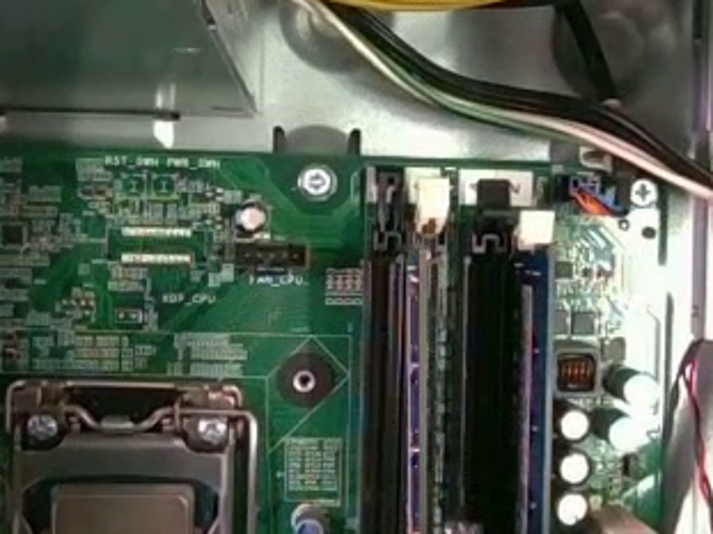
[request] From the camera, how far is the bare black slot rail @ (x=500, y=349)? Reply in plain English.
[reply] Around 0.188 metres.
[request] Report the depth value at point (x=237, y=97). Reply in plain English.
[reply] The depth is 0.173 metres.
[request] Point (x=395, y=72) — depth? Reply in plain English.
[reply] Roughly 0.191 metres.
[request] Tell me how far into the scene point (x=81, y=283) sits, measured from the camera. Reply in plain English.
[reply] Close to 0.197 metres.
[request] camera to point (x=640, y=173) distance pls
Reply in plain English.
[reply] About 0.200 metres.
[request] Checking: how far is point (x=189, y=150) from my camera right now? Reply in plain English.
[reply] Somewhere near 0.198 metres.
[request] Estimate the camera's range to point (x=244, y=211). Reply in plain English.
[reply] 0.198 metres or so.
